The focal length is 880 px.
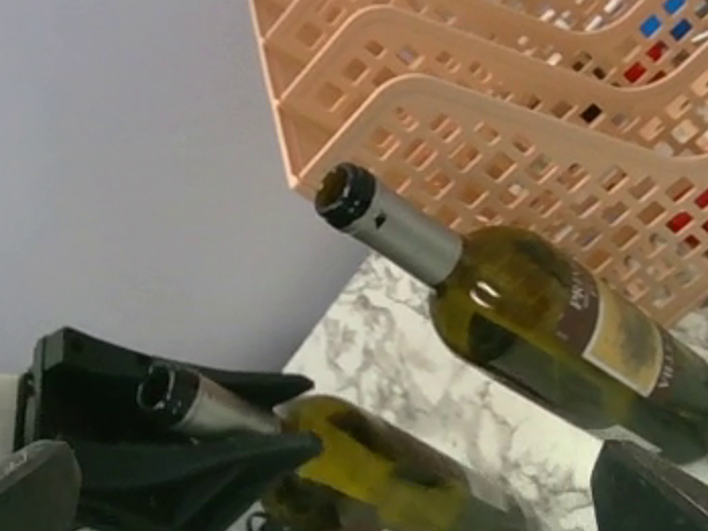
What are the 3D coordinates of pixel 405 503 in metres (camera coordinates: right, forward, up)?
(0.029, 0.483, -0.133)

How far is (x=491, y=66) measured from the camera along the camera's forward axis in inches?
20.60

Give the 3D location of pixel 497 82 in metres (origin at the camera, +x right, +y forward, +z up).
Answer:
(0.085, 0.534, 0.108)

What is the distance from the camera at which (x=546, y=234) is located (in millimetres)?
498

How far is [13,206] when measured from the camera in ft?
2.58

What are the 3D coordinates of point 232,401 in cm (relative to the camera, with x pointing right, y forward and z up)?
(-5.7, 41.4, -6.5)

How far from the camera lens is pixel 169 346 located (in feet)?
2.95

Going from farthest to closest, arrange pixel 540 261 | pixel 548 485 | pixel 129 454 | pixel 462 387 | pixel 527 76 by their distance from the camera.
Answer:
pixel 462 387 → pixel 548 485 → pixel 527 76 → pixel 540 261 → pixel 129 454

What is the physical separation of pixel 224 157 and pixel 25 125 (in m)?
0.17

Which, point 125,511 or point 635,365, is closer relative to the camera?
point 125,511

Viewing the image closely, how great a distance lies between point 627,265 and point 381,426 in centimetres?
17.9

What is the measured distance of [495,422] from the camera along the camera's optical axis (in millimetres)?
654

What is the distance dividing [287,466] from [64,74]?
18.67 inches

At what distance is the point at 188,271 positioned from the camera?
2.853 ft

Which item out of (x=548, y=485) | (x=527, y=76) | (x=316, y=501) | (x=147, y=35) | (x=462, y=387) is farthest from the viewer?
(x=147, y=35)

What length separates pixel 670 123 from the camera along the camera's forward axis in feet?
1.85

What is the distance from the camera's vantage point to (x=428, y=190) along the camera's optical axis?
466 millimetres

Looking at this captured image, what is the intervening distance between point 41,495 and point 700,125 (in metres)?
0.53

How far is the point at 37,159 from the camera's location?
2.549 ft

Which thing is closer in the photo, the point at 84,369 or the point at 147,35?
the point at 84,369

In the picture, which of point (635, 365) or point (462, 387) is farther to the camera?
point (462, 387)

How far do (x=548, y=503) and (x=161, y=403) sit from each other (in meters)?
0.30

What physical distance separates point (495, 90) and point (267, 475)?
0.27 metres
